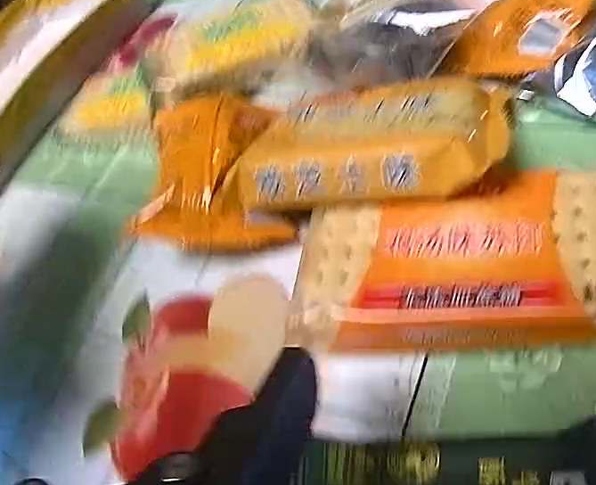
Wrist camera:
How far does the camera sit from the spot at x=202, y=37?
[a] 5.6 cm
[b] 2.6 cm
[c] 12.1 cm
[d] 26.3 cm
[d]
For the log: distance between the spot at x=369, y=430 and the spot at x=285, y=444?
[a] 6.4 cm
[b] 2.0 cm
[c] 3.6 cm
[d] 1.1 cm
[a]
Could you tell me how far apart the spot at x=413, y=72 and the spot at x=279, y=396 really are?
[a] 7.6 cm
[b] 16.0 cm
[b]
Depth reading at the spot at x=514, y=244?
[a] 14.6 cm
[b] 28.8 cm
[a]
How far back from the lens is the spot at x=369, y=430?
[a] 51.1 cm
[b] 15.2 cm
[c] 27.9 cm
[b]
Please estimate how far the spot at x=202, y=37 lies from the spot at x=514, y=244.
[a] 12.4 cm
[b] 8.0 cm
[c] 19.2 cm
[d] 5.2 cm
[c]
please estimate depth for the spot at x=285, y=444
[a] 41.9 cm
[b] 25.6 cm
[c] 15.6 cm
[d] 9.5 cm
[d]
